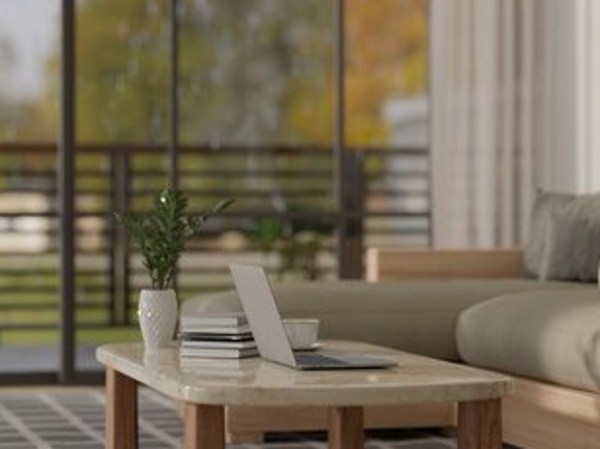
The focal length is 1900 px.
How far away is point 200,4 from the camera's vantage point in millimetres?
9322

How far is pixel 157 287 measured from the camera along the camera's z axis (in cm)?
515

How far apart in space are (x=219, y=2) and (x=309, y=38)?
477 mm

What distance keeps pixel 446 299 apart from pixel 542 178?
2.27 metres

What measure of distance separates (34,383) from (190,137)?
179 cm

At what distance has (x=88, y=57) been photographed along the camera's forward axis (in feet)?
30.3

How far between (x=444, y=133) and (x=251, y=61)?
175cm

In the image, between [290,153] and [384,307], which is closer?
[384,307]

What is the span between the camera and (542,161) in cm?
815

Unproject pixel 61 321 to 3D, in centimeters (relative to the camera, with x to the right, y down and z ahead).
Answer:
(-98, 40, 782)

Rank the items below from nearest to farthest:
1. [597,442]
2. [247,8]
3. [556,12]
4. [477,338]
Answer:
[597,442]
[477,338]
[556,12]
[247,8]

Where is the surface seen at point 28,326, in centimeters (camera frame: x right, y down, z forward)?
(-139, 53, 973)

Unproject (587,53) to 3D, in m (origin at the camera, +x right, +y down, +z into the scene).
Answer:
(1.18, -0.70, 7.83)

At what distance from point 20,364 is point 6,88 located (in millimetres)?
1331

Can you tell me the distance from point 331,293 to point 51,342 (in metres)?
4.33

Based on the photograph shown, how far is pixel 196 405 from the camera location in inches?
162

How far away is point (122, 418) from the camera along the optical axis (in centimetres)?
514

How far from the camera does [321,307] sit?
5875 mm

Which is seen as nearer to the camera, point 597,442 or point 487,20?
point 597,442

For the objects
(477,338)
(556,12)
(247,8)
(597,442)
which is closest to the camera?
(597,442)

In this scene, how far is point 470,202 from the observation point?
8121 millimetres

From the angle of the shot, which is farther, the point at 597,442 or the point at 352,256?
the point at 352,256

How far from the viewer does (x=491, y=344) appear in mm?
5531
